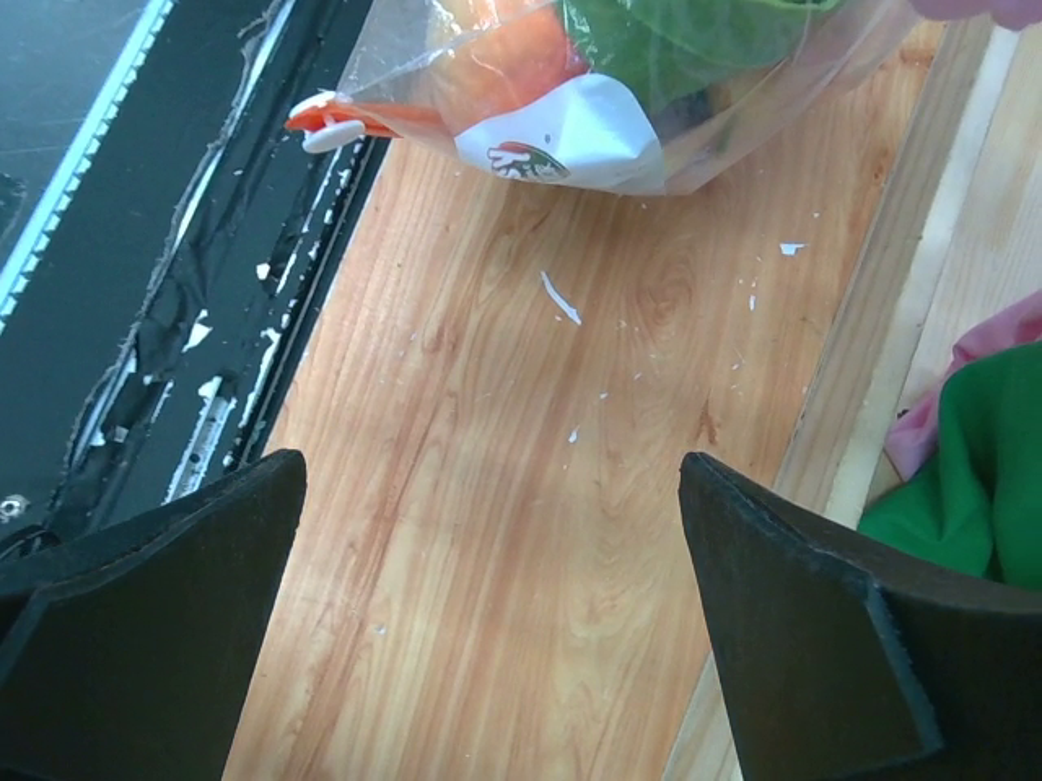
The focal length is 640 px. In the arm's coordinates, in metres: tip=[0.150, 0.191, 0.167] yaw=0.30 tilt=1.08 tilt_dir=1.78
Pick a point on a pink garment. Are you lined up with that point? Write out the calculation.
Pink garment: pixel (1015, 326)
Going straight down, the gripper lands at: (447, 494)
Offset right in the picture ≈ 0.243 m
Offset up in the picture ≈ 0.072 m
Picture right, in the arm's axes = (cos(yaw), sin(yaw)) = (cos(0.30), sin(0.30)) = (0.955, 0.296)
Picture up, in the arm's axes = (-sin(yaw), cos(yaw)) = (-0.296, 0.955)
Move = offset right × picture right + offset up × picture up = 0.243 × (0.955, 0.296) + 0.072 × (-0.296, 0.955) = (0.211, 0.141) m
New position = tip + move = (0.150, 0.191) + (0.211, 0.141) = (0.361, 0.332) m
Distance to move = √(0.211² + 0.141²) = 0.254 m
Lined up (within 0.02 m)? 0.254 ≥ 0.02, so no
